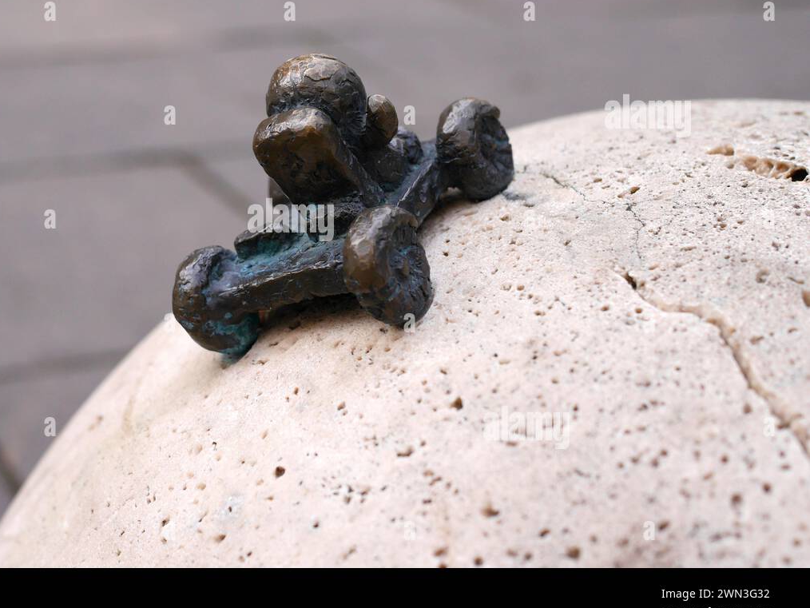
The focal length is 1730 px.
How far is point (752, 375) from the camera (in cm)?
42.5
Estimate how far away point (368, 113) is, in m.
0.487
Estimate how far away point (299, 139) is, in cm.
46.6
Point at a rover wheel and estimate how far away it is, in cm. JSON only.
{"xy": [387, 265], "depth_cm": 45.1}
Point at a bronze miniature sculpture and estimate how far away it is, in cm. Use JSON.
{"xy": [359, 193], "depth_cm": 48.5}
